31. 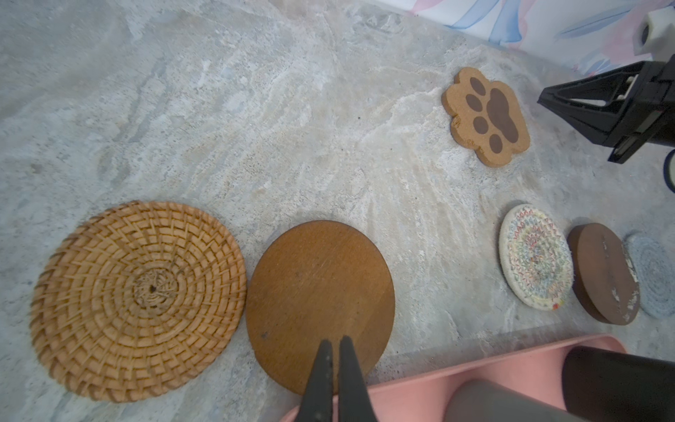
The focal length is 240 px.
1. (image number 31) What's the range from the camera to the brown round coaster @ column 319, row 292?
0.167m
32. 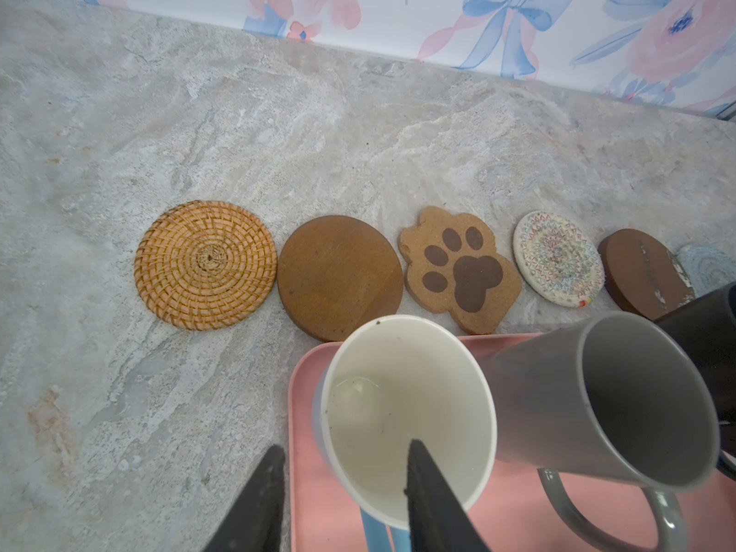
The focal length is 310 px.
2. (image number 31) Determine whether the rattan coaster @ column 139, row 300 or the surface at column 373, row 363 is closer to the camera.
the rattan coaster @ column 139, row 300
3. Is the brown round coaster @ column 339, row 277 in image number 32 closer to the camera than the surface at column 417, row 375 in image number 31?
no
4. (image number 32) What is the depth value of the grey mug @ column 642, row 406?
0.199m
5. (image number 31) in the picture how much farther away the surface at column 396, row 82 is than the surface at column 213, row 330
0.104m
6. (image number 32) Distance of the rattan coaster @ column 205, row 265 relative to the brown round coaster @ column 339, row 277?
0.108m
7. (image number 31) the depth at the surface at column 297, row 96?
0.210m
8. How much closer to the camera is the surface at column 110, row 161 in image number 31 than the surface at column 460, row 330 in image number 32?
0.131m
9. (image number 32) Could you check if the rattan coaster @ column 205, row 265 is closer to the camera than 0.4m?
yes
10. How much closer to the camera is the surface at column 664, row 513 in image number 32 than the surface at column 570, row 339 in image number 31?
0.079m
